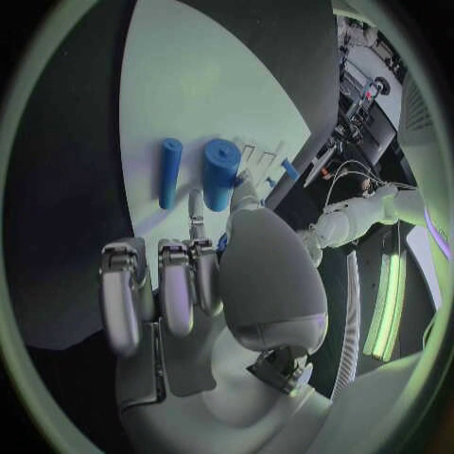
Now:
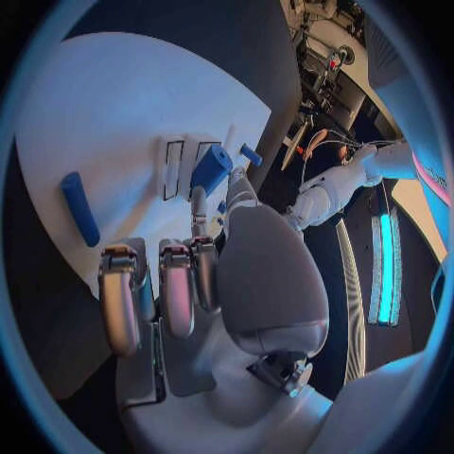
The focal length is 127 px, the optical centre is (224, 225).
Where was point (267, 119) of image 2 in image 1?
[306, 140]
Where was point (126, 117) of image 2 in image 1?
[222, 111]
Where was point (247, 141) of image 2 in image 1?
[288, 156]
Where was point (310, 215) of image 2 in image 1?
[331, 236]
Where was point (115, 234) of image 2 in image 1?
[178, 205]
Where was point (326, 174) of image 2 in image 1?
[349, 202]
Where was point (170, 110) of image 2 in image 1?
[250, 118]
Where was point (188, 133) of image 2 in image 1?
[255, 140]
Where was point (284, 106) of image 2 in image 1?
[320, 130]
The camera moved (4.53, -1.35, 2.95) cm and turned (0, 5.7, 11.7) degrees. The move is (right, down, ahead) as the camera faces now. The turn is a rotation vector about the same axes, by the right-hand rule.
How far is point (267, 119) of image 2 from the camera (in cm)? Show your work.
Match in image 1: (306, 140)
Lens distortion: too large to triangulate
Estimated depth ≈ 26.0 cm
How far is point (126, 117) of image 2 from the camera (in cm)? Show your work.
Match in image 1: (222, 111)
Lens distortion: too large to triangulate
Estimated depth ≈ 6.4 cm
